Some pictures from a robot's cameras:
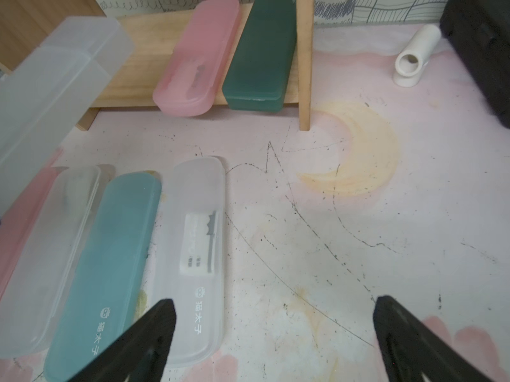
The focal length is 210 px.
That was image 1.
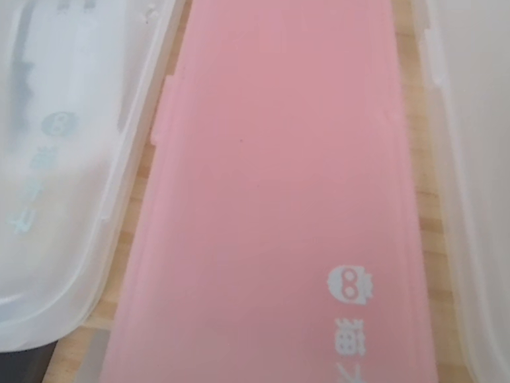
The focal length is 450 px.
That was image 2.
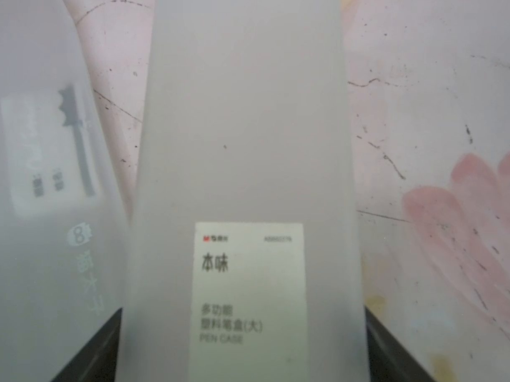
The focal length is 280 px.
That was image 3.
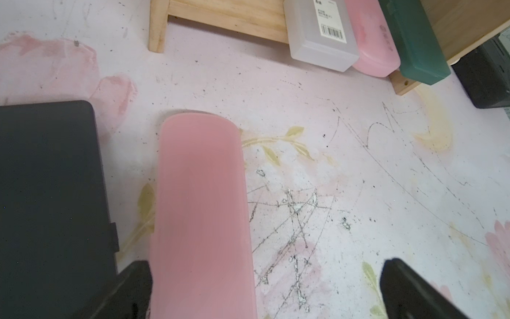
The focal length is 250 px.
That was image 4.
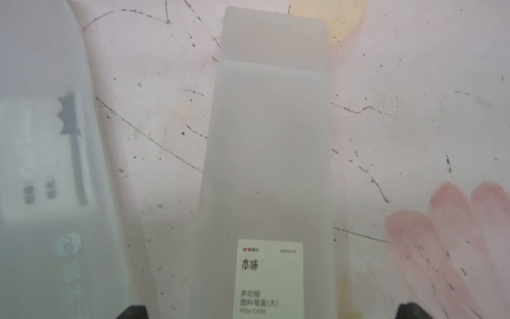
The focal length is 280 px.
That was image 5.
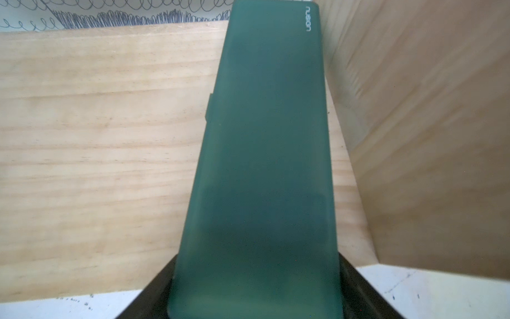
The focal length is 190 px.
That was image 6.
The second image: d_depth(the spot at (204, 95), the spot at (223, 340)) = 41 mm
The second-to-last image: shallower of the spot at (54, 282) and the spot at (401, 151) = the spot at (54, 282)
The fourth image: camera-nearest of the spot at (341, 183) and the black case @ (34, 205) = the black case @ (34, 205)
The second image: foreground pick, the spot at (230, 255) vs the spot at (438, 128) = the spot at (230, 255)
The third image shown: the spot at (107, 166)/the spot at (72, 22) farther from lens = the spot at (72, 22)
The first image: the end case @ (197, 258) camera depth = 248 mm
